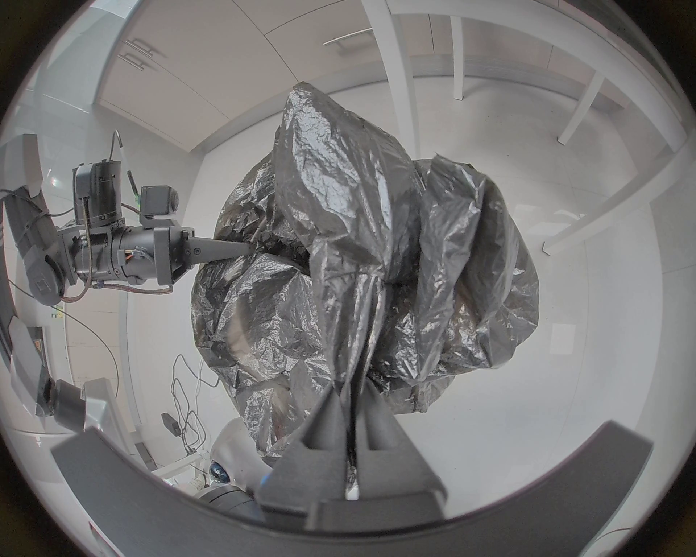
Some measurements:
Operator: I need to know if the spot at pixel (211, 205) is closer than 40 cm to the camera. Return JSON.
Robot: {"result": false}
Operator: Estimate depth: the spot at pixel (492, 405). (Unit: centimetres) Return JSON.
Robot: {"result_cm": 29.2}
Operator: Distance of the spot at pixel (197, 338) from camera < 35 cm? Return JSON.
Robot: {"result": true}
